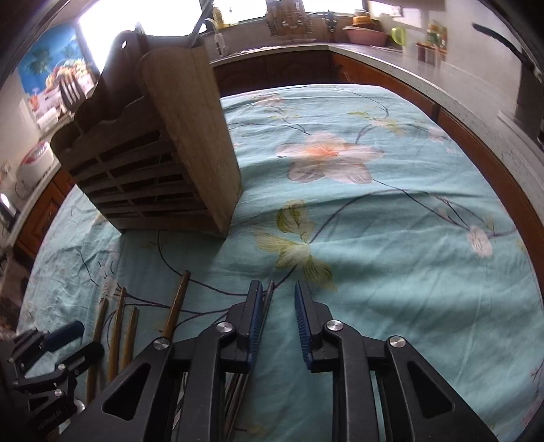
What's the z-distance of the spot at pixel (317, 155) from the camera? Answer: About 18.7 centimetres.
Estimate, in the real 3D scene, the distance from the spot at pixel (408, 290) to the spot at pixel (241, 378). Answer: About 10.7 centimetres.
Could you figure out which of the spot at pixel (105, 189) and the spot at pixel (241, 378) is farther away? Answer: The spot at pixel (105, 189).
how far away is the spot at pixel (326, 110) from the camera in this shot Answer: About 25.2 centimetres.
